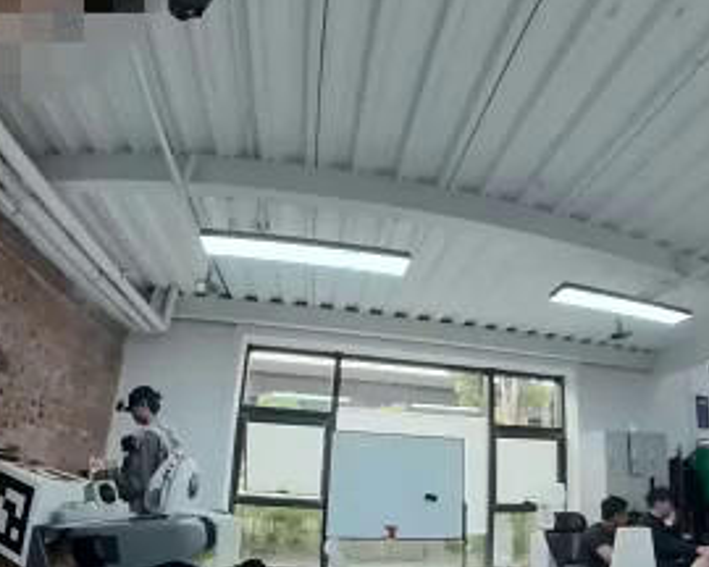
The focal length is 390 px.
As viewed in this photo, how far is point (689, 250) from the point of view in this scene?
2.296 metres

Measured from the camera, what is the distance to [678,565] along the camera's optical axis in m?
1.903

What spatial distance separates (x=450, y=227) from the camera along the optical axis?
7.261 feet

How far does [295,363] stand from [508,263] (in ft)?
7.479

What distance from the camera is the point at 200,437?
131.41 inches

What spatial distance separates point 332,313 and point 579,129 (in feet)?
8.768

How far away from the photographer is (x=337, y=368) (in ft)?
13.014

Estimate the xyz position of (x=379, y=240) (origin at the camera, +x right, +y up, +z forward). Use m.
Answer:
(0.167, 0.299, 2.776)

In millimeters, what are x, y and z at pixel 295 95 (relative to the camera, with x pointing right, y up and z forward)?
(-272, 851, 1812)

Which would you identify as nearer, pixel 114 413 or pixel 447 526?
pixel 447 526

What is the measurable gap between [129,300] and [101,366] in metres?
0.742

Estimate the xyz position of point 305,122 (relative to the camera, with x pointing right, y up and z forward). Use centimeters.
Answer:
(-23.8, 78.0, 195.0)

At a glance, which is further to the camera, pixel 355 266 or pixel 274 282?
pixel 274 282

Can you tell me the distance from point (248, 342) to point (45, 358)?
6.048 ft

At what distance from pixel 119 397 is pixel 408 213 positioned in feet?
10.198

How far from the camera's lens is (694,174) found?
175.4 centimetres

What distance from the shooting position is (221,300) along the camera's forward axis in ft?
12.477

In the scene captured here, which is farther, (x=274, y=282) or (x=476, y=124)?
(x=274, y=282)

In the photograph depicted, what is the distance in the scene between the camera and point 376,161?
2.152 m

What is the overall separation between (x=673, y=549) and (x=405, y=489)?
228.7 centimetres

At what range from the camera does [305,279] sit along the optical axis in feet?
11.086

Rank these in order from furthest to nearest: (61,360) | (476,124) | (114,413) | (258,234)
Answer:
(114,413) → (61,360) → (258,234) → (476,124)

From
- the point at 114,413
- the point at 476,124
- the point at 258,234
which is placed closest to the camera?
the point at 476,124
